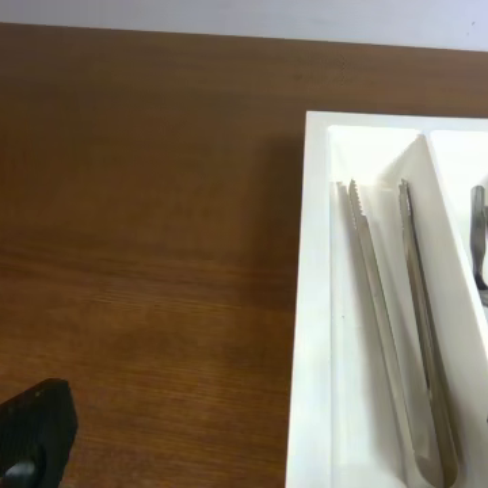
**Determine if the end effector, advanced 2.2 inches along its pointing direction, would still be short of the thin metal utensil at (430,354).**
Yes

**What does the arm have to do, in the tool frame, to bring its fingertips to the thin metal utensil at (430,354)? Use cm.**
Right 8.4 centimetres, down 9.6 centimetres and forward 13.0 centimetres

